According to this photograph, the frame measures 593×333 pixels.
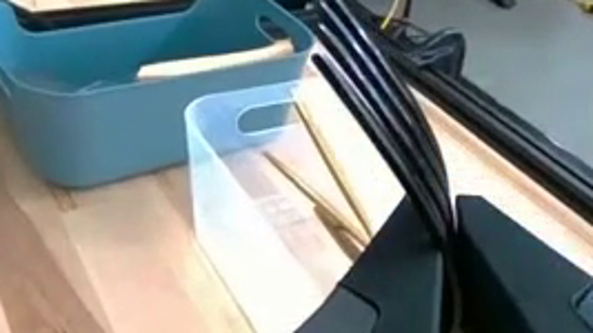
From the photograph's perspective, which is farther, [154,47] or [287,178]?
[154,47]

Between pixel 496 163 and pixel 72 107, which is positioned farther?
pixel 496 163

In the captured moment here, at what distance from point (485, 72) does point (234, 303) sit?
235.7cm

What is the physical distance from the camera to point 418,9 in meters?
3.012

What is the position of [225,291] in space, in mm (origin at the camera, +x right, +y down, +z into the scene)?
(-38, 69, 420)

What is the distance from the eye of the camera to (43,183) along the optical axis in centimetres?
48.2

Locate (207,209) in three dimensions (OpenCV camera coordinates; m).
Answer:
(-0.048, 0.023, 0.419)

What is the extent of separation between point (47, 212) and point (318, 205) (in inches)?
6.45

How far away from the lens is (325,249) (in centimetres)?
45.4

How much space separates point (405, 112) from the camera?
100 mm

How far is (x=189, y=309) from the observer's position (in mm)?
407

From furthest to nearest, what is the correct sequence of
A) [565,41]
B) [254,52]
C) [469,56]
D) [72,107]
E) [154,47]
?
1. [565,41]
2. [469,56]
3. [154,47]
4. [254,52]
5. [72,107]

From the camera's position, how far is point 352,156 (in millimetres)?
542

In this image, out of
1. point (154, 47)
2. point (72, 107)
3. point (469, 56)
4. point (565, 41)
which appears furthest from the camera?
point (565, 41)

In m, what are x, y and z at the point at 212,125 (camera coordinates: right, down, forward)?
(-0.049, -0.026, 0.441)

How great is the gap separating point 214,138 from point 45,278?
120 mm

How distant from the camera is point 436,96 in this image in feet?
2.050

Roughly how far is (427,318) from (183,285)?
1.193 feet

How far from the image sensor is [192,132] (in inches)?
16.14

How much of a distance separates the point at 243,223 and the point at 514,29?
9.301 feet

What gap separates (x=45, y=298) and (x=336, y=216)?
166 mm

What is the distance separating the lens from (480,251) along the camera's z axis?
8.3 cm

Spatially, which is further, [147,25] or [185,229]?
[147,25]
